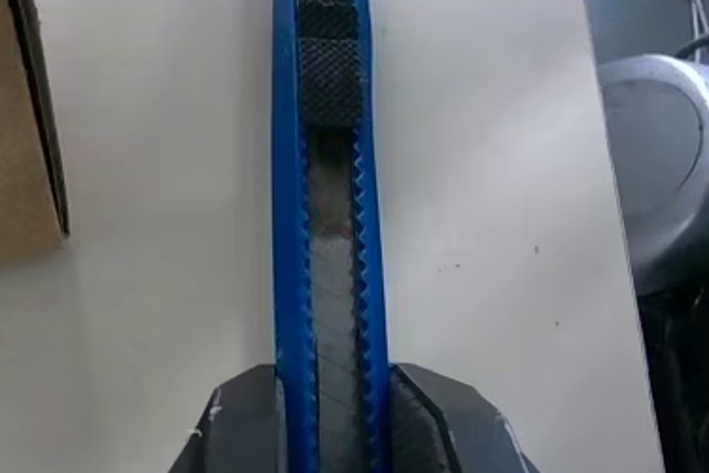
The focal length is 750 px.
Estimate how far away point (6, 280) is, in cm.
10.3
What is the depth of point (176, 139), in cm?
11.3
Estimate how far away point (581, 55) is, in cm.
13.4
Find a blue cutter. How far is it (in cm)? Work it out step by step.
Position in the image: (326, 246)
Endpoints: (275, 299), (382, 293)
Size in pixels = sqrt((382 - 275)^2 + (299 - 293)^2) = 107 px
Actual size ≈ 1.5 cm
Depth = focal length * actual size / size in pixels = 750 * 1.5 / 107 = 10.5 cm
